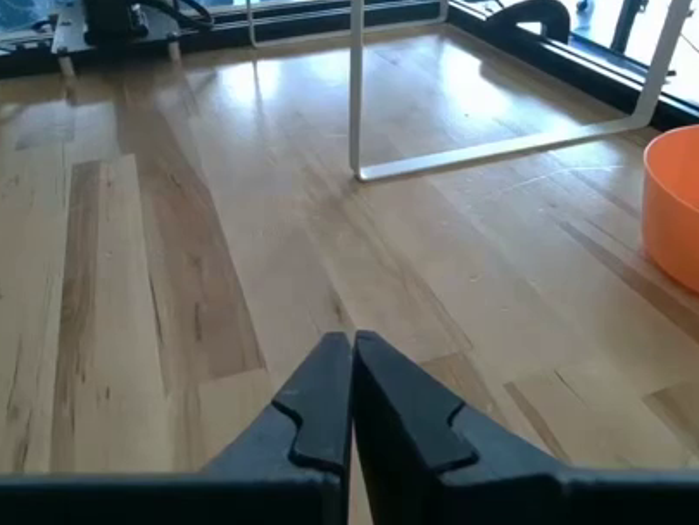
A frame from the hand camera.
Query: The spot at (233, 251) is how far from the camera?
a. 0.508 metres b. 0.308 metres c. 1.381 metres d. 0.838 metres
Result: b. 0.308 metres
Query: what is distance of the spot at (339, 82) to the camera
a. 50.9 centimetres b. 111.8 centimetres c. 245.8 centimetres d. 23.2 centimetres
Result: a. 50.9 centimetres
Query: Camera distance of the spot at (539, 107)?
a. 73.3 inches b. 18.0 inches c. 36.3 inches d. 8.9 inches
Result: b. 18.0 inches
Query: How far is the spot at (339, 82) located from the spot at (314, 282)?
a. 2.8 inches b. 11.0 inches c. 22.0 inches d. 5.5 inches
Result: b. 11.0 inches
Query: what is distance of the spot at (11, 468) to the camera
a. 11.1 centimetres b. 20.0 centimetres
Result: b. 20.0 centimetres
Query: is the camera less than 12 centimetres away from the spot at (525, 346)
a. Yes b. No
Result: b. No
